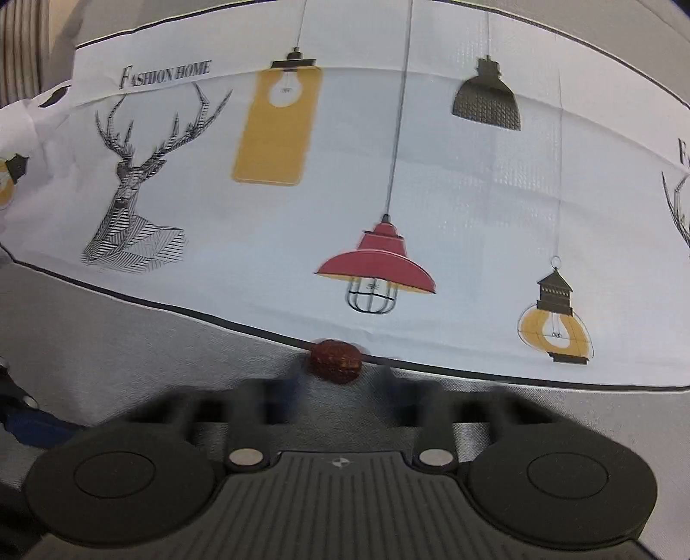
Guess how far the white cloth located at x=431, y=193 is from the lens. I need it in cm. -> ~22.1 centimetres
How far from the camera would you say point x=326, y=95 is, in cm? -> ~22.5 centimetres
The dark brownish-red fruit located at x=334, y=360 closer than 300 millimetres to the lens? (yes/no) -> yes
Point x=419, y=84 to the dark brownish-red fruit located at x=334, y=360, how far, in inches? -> ~8.4 inches
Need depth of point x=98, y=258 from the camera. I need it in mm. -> ~229 millimetres
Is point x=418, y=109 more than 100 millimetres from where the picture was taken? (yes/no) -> yes
